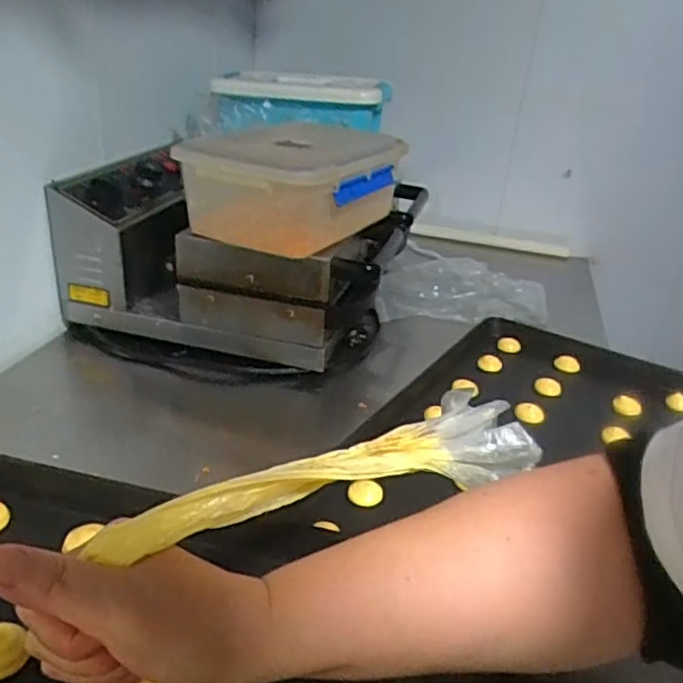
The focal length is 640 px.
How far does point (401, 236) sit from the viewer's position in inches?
40.44

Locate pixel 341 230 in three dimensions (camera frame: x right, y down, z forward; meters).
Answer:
(-0.001, -0.149, 0.863)

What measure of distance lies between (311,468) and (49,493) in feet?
0.91

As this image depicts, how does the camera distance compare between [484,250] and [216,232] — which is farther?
[484,250]

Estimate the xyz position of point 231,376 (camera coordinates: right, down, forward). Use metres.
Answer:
(-0.151, 0.048, 0.882)

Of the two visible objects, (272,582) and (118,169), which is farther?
(118,169)

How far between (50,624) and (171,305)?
68.4 centimetres

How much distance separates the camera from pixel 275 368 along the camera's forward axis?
2.906ft

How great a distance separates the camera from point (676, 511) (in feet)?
0.90

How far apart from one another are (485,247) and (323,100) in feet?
2.03

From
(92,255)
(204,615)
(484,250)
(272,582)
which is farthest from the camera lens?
(484,250)

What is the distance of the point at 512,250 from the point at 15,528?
1231 mm

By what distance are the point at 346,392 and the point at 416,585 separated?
2.037 feet

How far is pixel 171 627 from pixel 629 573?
0.20m

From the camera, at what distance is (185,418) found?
3.033ft

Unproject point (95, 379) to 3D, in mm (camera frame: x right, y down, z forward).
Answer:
(-356, 55, 929)

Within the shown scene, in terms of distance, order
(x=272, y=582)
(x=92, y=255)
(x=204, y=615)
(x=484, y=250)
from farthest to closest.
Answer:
(x=484, y=250) > (x=92, y=255) > (x=272, y=582) > (x=204, y=615)

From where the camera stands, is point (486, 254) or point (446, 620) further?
point (486, 254)

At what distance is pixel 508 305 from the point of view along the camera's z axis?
1078 mm

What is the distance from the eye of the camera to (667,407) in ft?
2.82

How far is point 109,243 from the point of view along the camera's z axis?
0.89 meters

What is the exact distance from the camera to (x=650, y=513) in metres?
0.29

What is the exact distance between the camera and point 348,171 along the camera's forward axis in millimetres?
786
